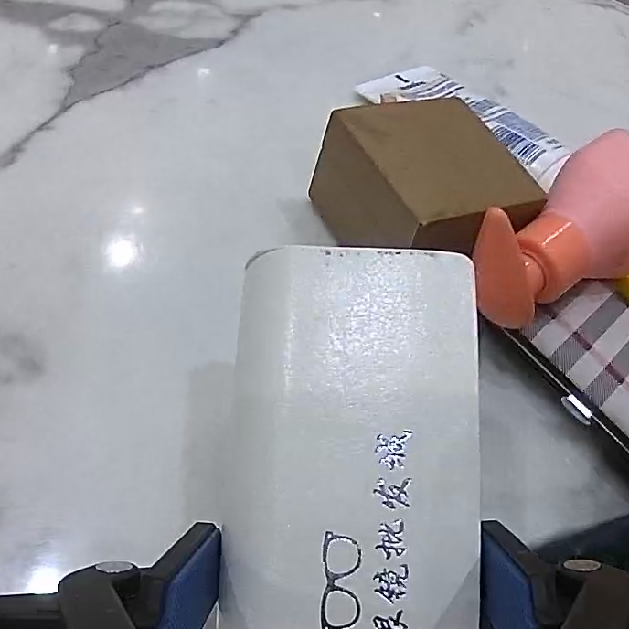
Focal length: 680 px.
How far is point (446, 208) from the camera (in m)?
0.214
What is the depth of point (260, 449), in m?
0.150
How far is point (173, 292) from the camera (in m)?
0.225
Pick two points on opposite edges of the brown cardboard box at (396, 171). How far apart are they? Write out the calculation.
Actual size ≈ 8.0 cm
Edges: (316, 165), (537, 182)
Apparent size = √((537 − 316)² + (182 − 165)²) = 222 px
